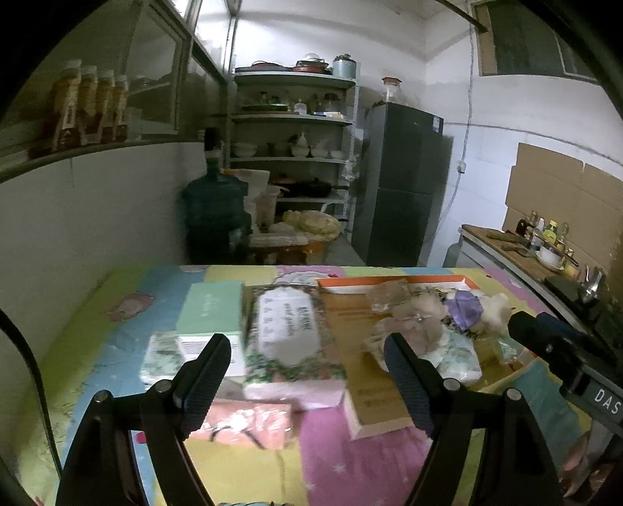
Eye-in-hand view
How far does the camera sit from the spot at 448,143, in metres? 1.690 metres.
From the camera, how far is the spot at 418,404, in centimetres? 6.9 centimetres.
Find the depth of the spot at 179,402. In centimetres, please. 6.2 centimetres.
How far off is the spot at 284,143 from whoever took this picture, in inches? 73.0 inches.
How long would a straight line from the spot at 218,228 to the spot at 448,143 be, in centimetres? 207.4 centimetres.
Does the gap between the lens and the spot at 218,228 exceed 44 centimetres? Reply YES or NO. YES.
